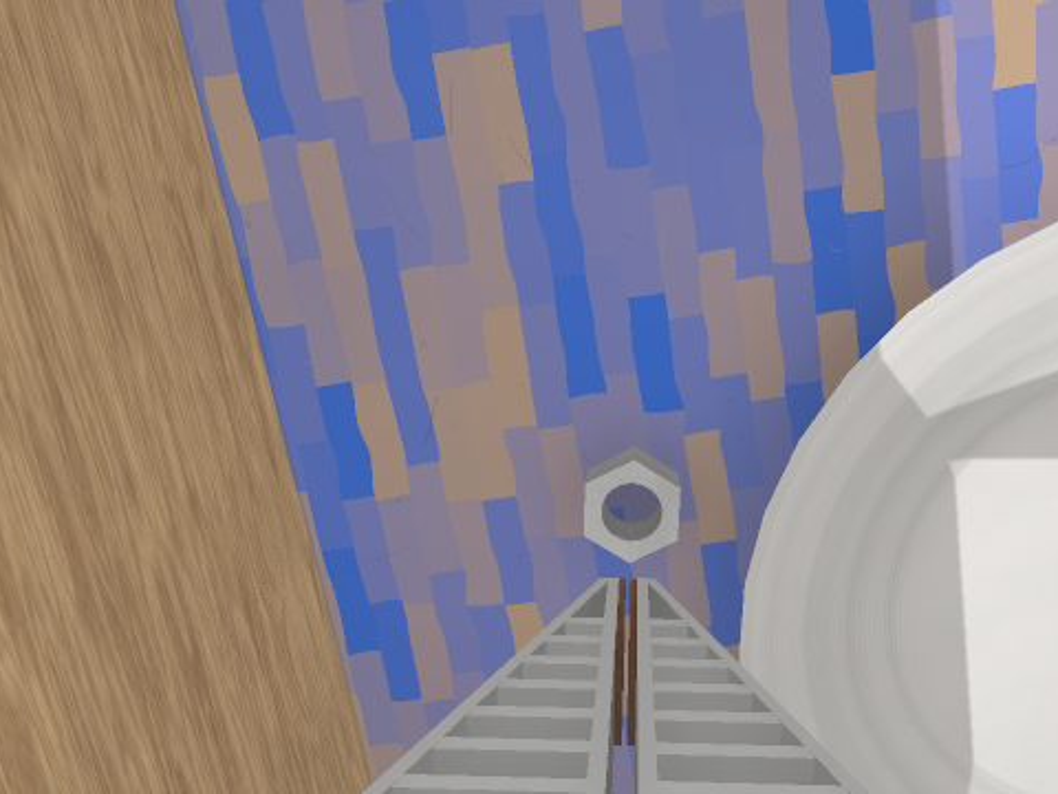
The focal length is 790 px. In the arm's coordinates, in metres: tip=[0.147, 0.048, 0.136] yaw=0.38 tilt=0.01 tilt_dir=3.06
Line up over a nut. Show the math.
Nut: at (622, 530)
Going straight down, the gripper lands at: (632, 469)
Offset right in the picture ≈ -0.002 m
Offset up in the picture ≈ -0.015 m
Picture right, in the arm's axes = (cos(yaw), sin(yaw)) = (cos(0.38), sin(0.38)) = (0.929, 0.371)
Picture up, in the arm's axes = (-sin(yaw), cos(yaw)) = (-0.371, 0.929)
Move = offset right × picture right + offset up × picture up = -0.002 × (0.929, 0.371) + (-0.015) × (-0.371, 0.929) = (0.004, -0.015) m
New position = tip + move = (0.147, 0.048) + (0.004, -0.015) = (0.151, 0.033) m
Length of the move = √(0.004² + (-0.015)²) = 0.016 m
Lined up to begin with (within 0.02 m)? 0.016 < 0.02, so yes
